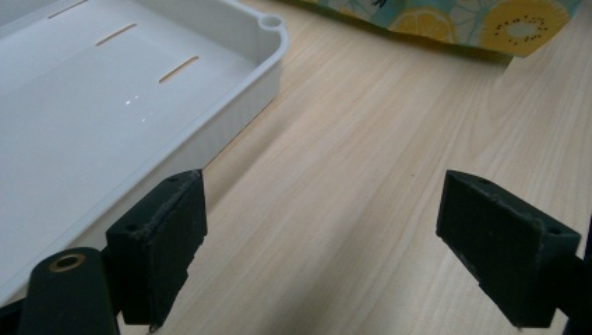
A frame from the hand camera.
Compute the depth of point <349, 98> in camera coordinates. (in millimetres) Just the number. 208
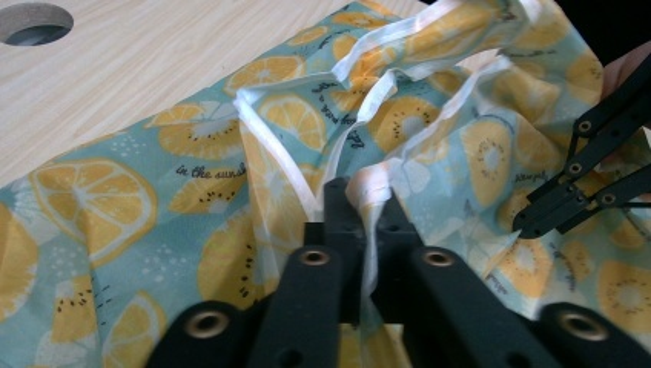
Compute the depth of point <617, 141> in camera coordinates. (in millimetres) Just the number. 165
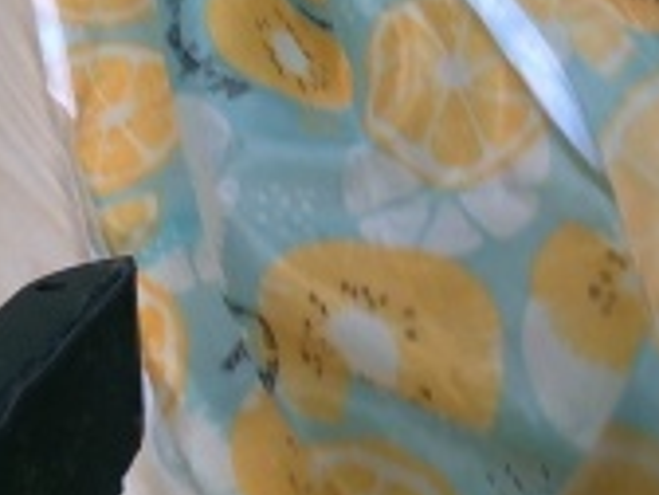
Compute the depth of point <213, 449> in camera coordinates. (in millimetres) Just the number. 189
